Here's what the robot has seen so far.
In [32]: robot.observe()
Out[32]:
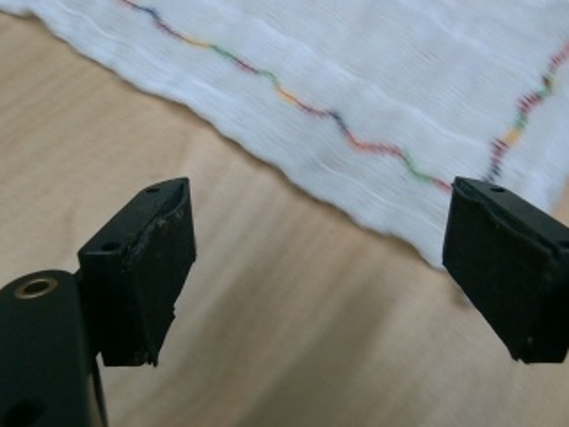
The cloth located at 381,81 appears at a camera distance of 160 mm.
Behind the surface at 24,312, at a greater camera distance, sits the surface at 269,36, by 105 mm.
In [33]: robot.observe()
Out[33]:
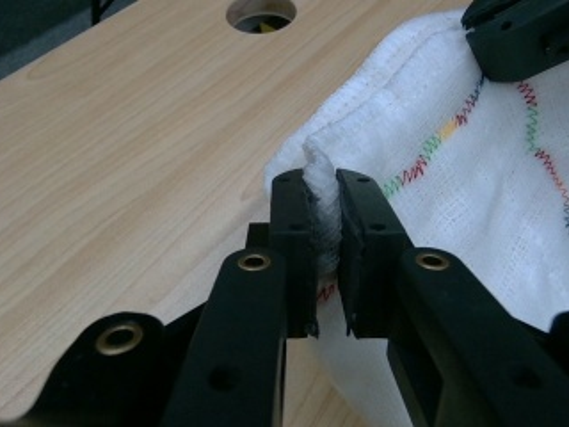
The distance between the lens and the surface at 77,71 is 248 mm.
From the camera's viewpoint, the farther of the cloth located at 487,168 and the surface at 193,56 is the surface at 193,56.
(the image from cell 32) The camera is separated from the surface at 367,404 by 112 mm.
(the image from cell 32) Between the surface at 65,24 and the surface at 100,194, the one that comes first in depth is the surface at 100,194.
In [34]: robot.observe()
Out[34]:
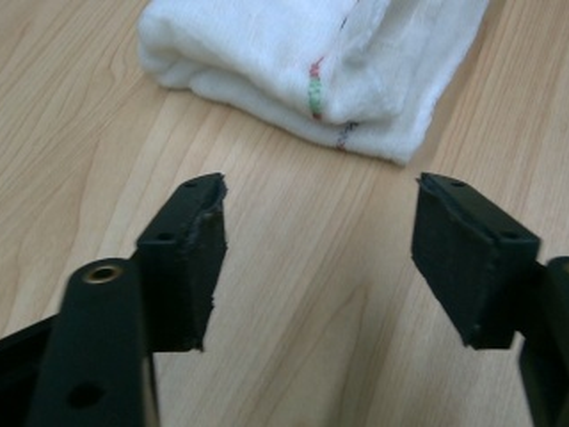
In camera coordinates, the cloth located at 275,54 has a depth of 151 mm.
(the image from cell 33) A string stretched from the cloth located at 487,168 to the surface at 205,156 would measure 138 mm.
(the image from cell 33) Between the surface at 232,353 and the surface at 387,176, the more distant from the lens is the surface at 387,176.
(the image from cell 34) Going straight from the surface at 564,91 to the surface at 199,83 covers 157 mm.
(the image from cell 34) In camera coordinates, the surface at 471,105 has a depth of 159 mm.
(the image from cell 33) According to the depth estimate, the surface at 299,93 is 229 mm from the camera.
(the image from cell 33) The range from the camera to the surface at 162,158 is 207 mm.
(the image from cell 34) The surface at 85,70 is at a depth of 201 mm.
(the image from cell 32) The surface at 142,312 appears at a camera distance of 73 mm.
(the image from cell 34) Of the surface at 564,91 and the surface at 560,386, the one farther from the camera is the surface at 564,91.
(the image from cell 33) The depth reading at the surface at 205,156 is 207 mm.
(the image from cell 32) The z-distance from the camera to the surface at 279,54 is 164 mm.
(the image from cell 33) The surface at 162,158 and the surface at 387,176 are 139 mm apart.
